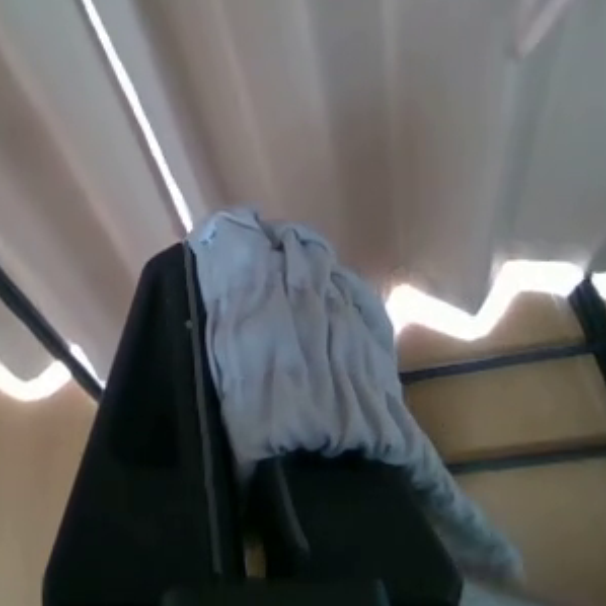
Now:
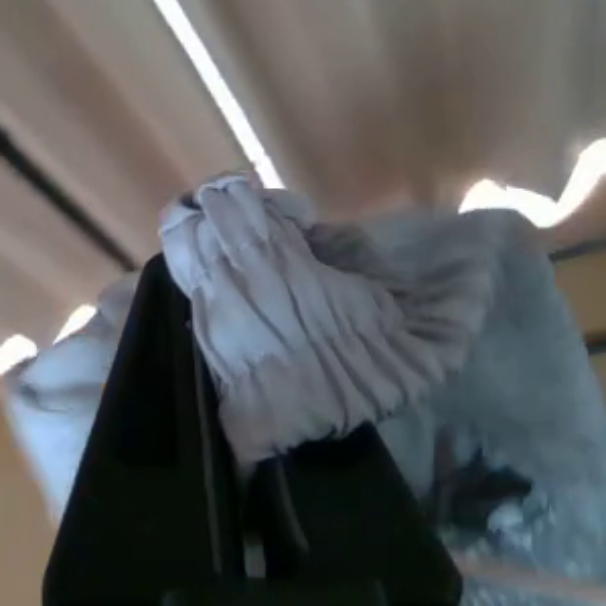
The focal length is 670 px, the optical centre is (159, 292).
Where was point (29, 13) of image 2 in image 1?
out of view
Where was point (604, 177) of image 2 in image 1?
[521, 295]
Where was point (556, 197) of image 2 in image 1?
[476, 310]
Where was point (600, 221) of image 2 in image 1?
[513, 340]
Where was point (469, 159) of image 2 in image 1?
[398, 258]
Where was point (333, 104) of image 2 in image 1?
[274, 191]
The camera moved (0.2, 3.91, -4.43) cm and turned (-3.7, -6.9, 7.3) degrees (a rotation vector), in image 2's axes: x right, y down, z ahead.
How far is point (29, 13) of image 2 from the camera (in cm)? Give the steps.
Same point in image 1: out of view, so can't triangulate
Depth ~ 75.9 cm
